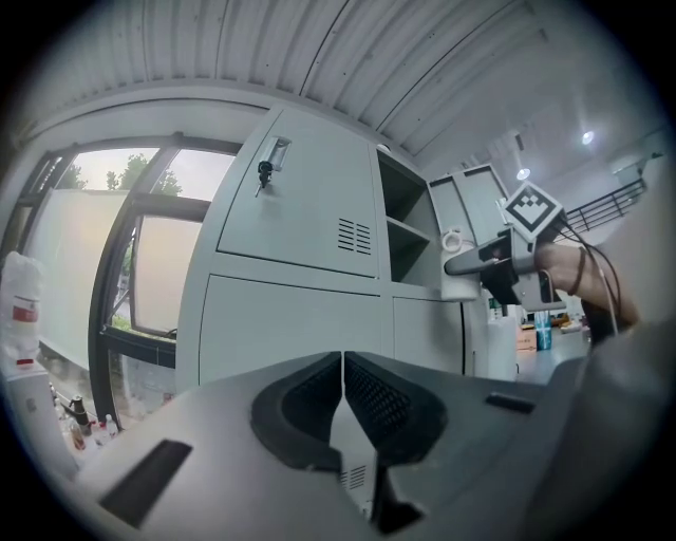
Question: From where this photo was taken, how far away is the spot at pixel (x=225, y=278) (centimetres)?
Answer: 17.5 cm.

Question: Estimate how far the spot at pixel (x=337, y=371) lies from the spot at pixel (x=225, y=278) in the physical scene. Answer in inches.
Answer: 6.8 in.

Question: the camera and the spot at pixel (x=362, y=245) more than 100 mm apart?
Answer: Yes.

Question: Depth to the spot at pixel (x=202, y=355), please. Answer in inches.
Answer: 5.5 in.

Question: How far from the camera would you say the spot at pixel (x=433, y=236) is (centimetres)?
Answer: 49.7 cm.

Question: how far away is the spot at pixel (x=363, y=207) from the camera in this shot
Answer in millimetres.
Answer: 317 mm.

